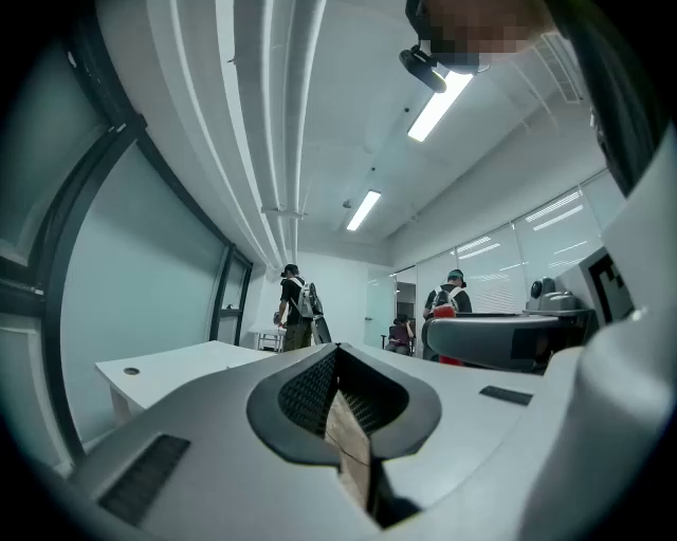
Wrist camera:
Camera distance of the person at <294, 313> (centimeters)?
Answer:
184.6 cm
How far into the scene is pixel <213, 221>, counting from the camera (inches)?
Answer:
50.5 in
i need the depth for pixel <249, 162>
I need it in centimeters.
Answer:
98.1 cm
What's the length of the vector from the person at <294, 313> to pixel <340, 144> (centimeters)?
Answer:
237.7 cm
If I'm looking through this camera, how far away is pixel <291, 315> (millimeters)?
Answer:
1846 mm
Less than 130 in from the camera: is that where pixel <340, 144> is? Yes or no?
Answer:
Yes
